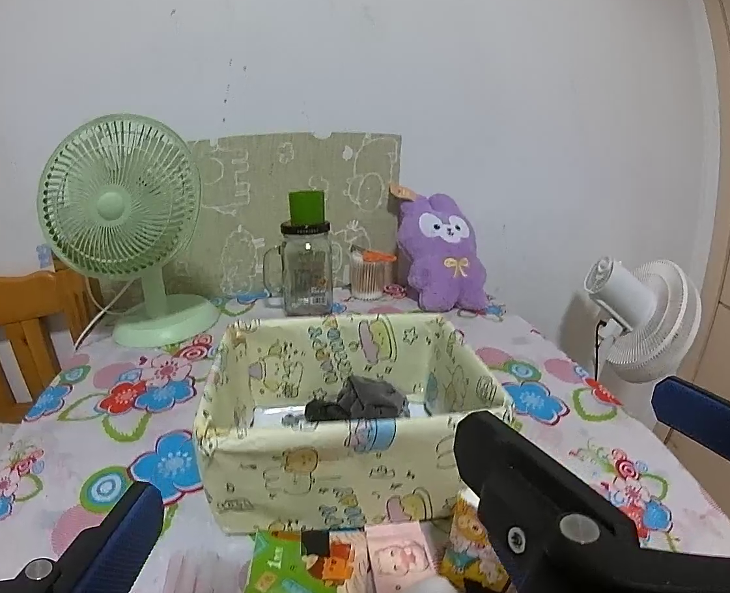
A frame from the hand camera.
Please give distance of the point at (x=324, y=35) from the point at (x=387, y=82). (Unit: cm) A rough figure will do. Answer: ~14 cm
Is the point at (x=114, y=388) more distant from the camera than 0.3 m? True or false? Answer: True.
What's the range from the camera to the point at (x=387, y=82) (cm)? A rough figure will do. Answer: Somewhere near 64 cm.
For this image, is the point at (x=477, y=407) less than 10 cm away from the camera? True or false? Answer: False.
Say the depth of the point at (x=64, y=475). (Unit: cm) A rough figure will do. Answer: Approximately 26 cm.
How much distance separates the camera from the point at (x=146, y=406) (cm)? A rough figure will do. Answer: It's about 37 cm away.
